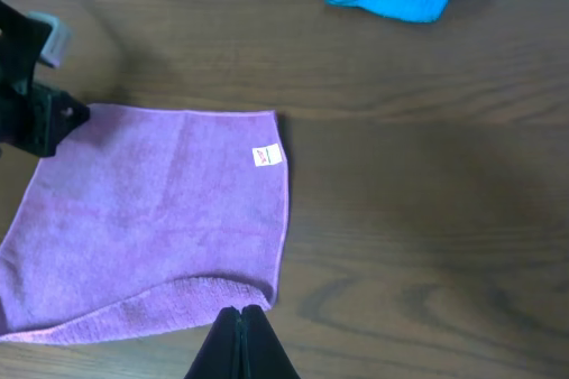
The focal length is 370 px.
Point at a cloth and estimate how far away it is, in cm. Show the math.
Location: (143, 245)
Endpoints: (13, 221), (285, 234)
Span in pixels = sqrt((285 - 13)**2 + (234 - 221)**2) = 272 px
Physical span ~ 31.3 cm
Depth = focal length * physical span / span in pixels = 370 * 31.3 / 272 = 42.6 cm
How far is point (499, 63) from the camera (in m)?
0.420
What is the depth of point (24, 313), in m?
0.377
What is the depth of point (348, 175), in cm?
39.1
